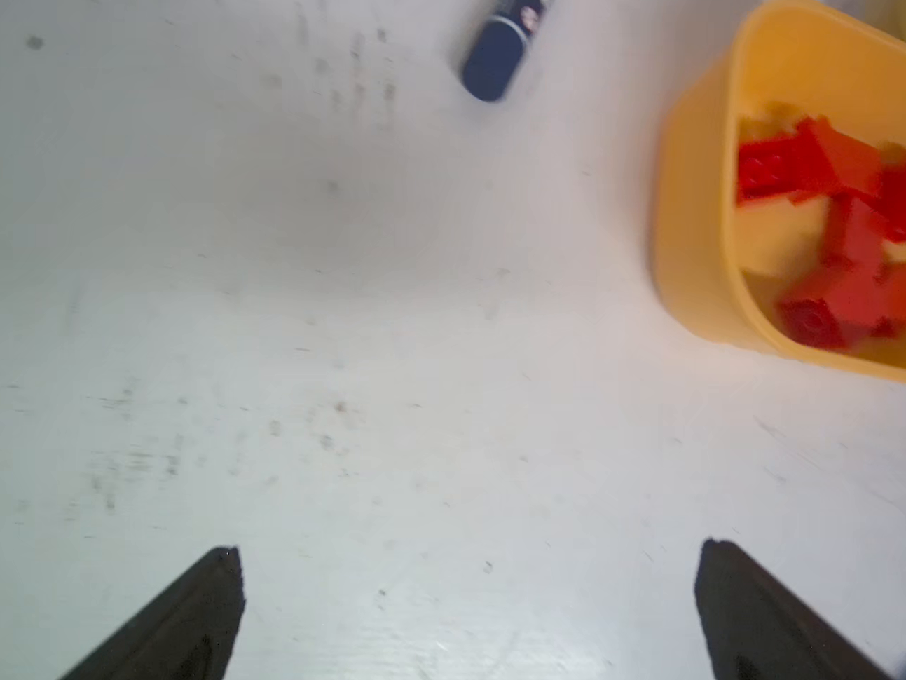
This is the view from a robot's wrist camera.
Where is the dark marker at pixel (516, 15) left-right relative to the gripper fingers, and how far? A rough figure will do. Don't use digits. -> Right two centimetres
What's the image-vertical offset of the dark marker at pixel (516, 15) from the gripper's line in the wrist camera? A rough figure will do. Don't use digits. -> Up ten centimetres
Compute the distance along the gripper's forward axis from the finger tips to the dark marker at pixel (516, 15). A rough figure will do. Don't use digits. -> Twenty centimetres
